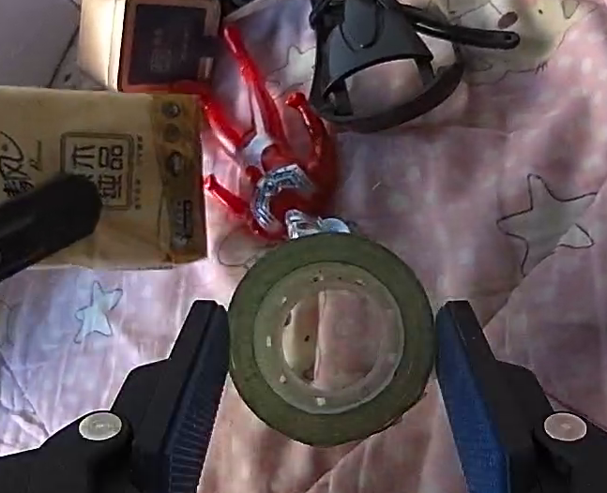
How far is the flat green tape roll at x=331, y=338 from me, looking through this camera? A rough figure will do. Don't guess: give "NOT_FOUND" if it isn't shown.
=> ~16 centimetres
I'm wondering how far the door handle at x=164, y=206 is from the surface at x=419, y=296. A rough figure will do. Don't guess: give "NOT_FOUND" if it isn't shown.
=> NOT_FOUND
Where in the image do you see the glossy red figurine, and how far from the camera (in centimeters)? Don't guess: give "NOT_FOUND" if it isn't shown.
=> x=273, y=146, 19 centimetres
